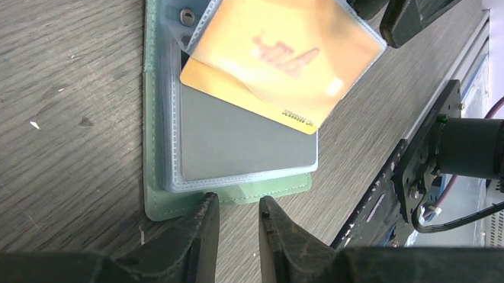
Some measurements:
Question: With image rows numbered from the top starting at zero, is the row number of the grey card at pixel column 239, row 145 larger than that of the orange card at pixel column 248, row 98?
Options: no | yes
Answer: yes

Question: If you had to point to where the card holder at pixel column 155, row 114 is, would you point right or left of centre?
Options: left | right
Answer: left

